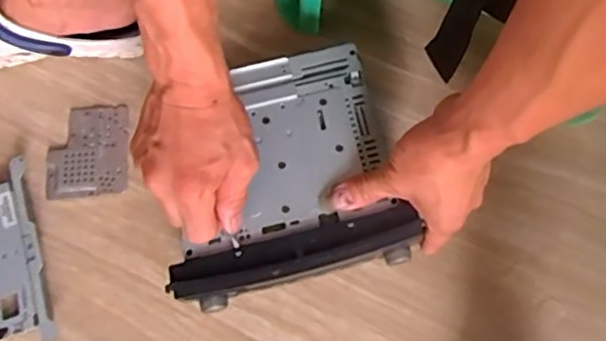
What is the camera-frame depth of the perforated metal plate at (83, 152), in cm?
62.8
